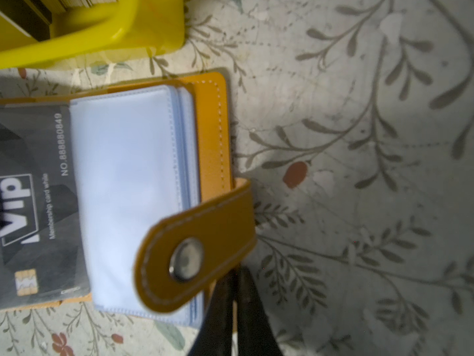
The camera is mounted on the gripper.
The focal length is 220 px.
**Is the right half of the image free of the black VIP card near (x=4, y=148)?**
yes

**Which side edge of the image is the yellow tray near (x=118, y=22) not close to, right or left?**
right

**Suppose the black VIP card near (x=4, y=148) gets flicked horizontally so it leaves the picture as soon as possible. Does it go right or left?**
left

